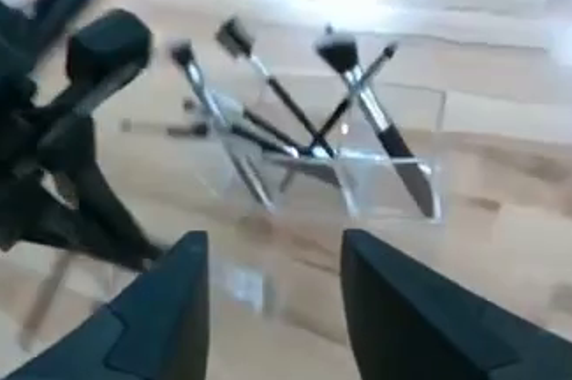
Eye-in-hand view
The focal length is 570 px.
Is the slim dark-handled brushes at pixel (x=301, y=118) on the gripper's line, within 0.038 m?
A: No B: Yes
A: No
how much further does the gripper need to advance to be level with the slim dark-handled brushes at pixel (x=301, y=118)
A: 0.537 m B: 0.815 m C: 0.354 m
C: 0.354 m
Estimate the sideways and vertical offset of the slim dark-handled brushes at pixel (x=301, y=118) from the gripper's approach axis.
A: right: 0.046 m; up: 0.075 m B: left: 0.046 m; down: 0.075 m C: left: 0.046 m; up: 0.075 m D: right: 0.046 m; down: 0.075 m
D: right: 0.046 m; down: 0.075 m
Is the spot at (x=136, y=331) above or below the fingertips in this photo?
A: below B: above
A: below
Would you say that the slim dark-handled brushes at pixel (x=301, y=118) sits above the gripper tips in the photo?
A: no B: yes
B: yes
